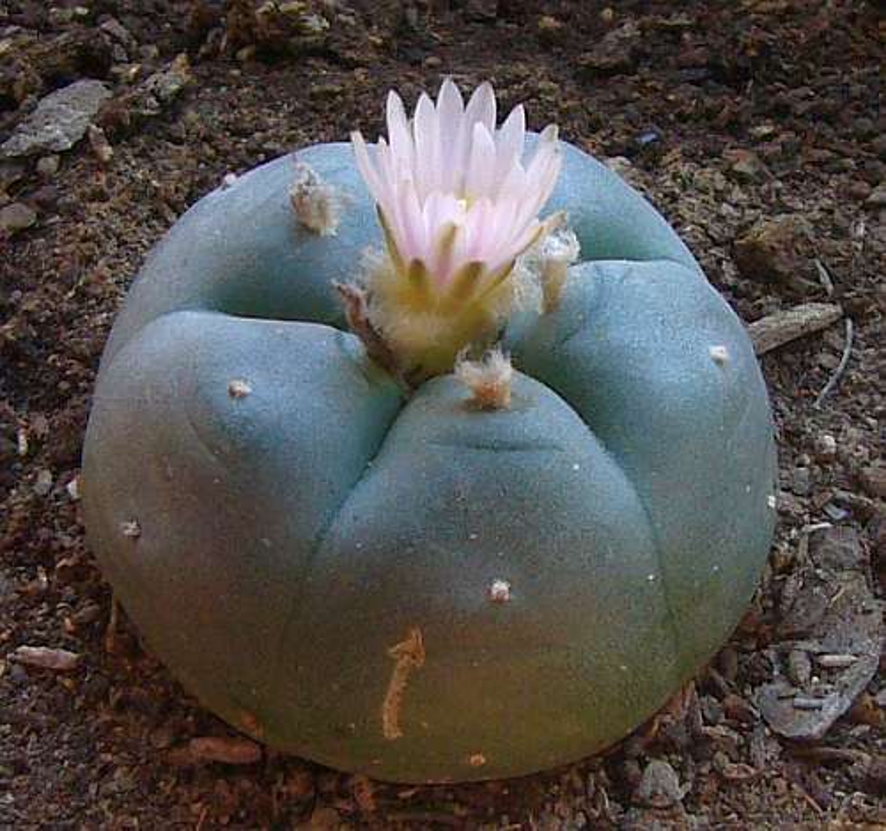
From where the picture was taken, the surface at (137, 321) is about 0.208 m away.
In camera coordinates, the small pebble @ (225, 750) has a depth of 0.216 m.
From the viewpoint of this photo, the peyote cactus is 0.188 m away.
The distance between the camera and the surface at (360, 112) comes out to 0.280 m.
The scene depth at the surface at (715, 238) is 0.264 m.
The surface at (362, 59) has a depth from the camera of 0.286 m.
